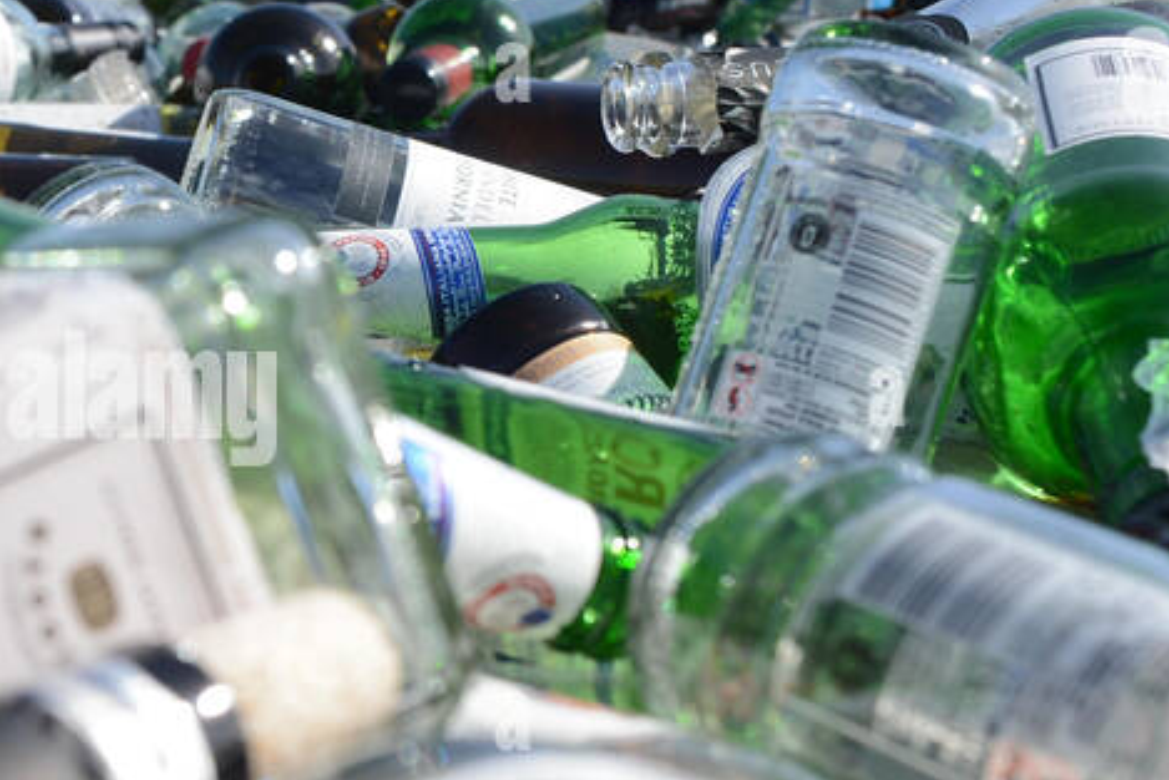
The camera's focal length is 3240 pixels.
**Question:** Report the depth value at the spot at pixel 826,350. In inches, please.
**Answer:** 20.9 in or so.

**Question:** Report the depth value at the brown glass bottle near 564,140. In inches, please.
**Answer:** 34.4 in or so.

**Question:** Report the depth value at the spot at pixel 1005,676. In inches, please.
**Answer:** 14.9 in or so.

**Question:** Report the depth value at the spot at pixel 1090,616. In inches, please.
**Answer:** 14.9 in or so.

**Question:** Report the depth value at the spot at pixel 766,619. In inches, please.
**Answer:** 16.6 in or so.

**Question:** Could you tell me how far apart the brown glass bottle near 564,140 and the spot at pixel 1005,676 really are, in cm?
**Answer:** Estimated: 50.9 cm.

